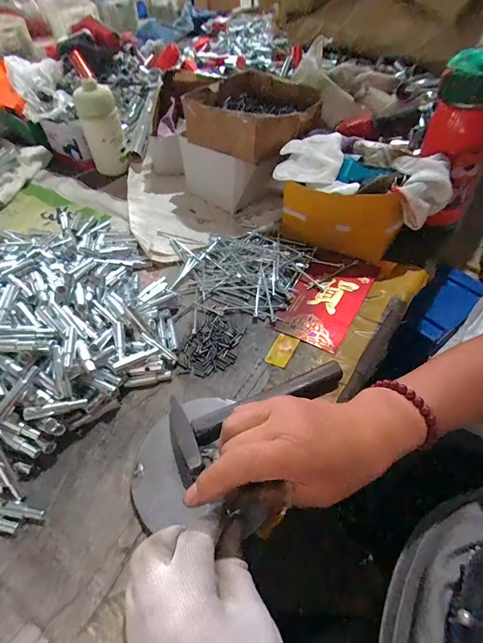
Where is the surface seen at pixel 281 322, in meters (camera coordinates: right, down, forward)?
(0.049, 0.001, 0.411)

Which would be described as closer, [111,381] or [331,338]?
[111,381]

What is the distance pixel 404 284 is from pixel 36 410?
439mm

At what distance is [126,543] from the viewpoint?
266 mm

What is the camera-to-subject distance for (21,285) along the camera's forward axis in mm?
369

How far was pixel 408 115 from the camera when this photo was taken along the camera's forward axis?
637 millimetres

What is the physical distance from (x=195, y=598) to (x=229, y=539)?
0.060 meters

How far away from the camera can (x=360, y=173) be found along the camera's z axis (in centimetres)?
44.2

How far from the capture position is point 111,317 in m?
0.388

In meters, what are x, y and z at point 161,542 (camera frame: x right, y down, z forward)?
(-0.054, 0.149, 0.226)

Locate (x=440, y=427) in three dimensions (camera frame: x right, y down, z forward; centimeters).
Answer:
(19.2, 10.2, 32.4)

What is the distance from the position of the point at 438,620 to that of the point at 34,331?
44.8 cm

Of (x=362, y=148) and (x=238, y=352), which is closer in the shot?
(x=238, y=352)

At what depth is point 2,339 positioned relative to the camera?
0.312m

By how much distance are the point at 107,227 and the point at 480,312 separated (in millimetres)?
703

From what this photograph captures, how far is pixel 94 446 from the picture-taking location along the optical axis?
320 millimetres

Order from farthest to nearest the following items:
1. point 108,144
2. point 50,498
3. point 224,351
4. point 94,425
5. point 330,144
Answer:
point 108,144, point 330,144, point 224,351, point 94,425, point 50,498

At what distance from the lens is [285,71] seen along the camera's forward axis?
2.974 ft

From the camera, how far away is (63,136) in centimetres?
66.6

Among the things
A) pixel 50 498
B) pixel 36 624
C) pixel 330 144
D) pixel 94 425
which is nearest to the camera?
pixel 36 624

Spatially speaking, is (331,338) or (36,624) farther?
(331,338)

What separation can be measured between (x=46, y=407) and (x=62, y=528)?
102 mm

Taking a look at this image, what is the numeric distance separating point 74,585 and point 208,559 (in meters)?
0.123
